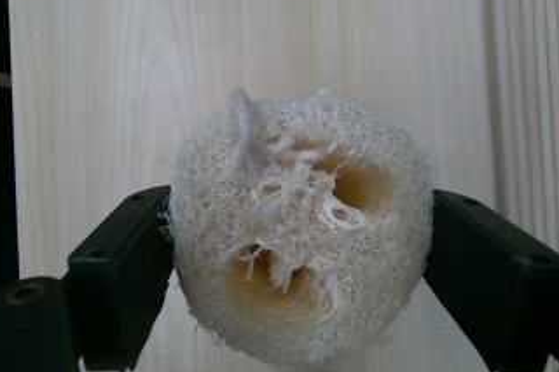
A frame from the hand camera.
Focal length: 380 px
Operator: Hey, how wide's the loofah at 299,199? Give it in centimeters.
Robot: ~5.1 centimeters
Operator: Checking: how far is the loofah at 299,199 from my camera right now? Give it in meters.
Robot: ~0.070 meters
